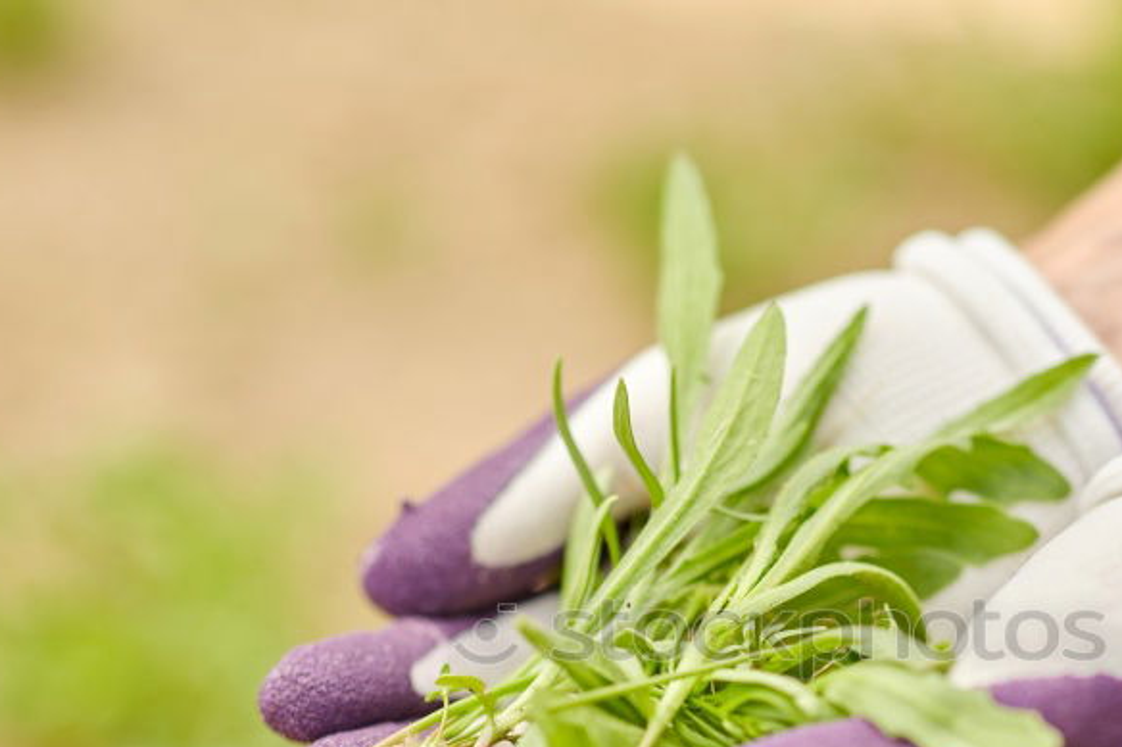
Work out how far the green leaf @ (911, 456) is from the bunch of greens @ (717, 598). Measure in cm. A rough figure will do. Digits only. 5
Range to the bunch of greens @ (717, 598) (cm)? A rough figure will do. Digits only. 53
